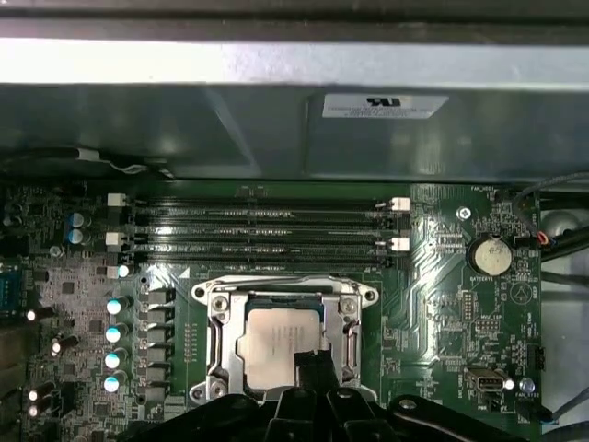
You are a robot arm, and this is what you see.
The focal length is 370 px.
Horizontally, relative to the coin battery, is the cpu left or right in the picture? left
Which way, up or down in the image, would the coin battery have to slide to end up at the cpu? down
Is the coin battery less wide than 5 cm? yes
